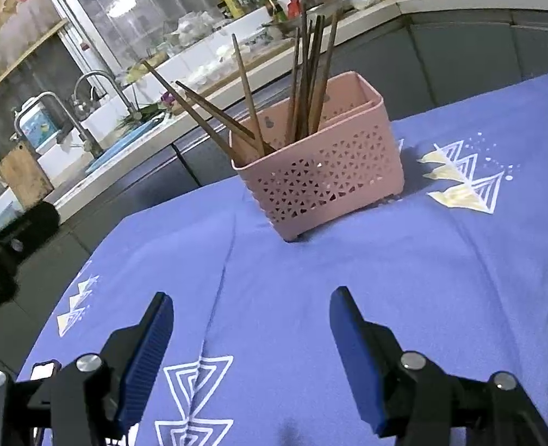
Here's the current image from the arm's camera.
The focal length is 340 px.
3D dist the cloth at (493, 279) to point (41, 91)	1.603 m
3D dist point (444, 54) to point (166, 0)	1.200 m
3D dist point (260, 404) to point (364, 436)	0.090 m
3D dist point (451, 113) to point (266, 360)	0.411 m
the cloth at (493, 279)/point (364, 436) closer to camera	point (364, 436)
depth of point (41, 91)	1.116 m
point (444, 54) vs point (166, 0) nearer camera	point (444, 54)
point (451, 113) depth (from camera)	0.421 m
